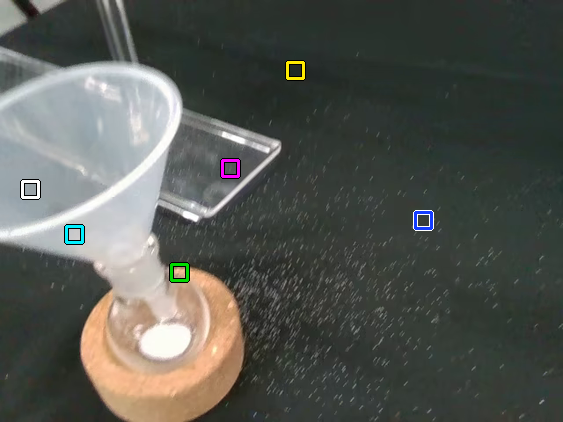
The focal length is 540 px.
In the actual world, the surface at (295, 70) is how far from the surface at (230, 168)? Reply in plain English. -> It comes to 16.4 centimeters.
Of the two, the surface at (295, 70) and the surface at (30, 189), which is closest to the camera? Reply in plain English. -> Pretty sure it's the surface at (30, 189).
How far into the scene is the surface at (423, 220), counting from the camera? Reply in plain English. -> Its depth is about 36.0 centimeters.
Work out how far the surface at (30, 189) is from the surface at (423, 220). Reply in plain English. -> About 24.4 centimeters, straight-line.
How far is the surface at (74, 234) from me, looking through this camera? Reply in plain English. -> 18.0 centimeters.
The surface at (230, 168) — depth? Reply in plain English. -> The camera is 40.0 centimeters from the surface at (230, 168).
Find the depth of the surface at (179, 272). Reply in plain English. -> Around 29.1 centimeters.
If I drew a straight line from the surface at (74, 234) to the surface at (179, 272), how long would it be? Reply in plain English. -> About 11.4 centimeters.
